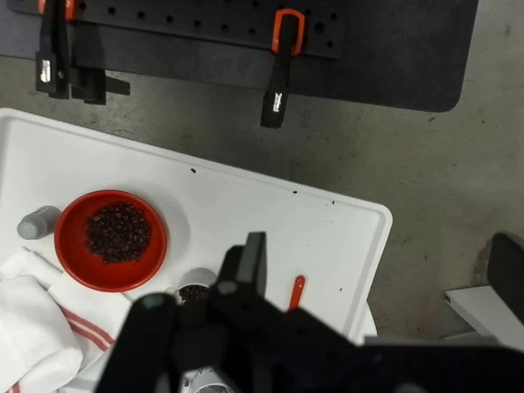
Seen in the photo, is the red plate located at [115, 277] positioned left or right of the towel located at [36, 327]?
right
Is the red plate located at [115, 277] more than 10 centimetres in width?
yes
